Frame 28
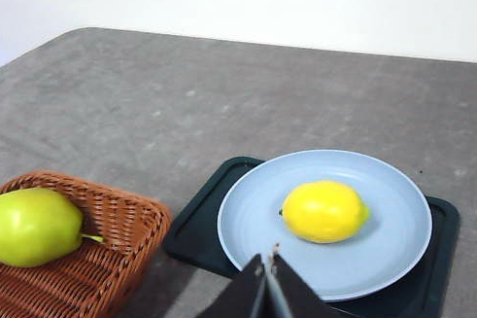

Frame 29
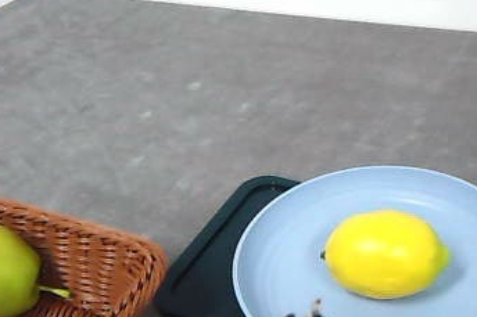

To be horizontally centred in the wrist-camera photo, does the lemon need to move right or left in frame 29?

left

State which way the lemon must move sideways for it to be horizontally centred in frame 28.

left

